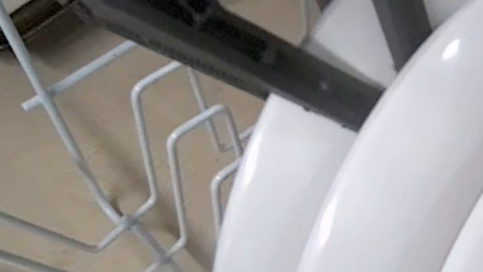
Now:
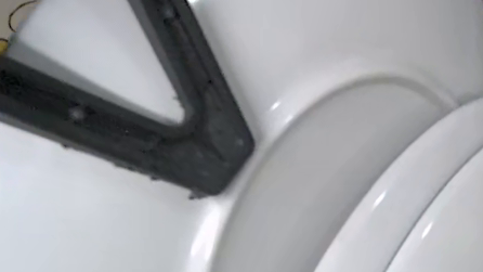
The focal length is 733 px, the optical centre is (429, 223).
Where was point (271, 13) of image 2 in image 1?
moved
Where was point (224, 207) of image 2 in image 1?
moved
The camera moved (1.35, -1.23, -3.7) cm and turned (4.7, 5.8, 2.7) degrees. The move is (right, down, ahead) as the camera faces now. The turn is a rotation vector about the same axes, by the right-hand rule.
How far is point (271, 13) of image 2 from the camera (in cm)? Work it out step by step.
Same point in image 1: it moved, so can't triangulate
Depth ≈ 16.7 cm
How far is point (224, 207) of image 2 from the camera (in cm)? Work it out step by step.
Same point in image 1: it moved, so can't triangulate
Depth ≈ 15.8 cm
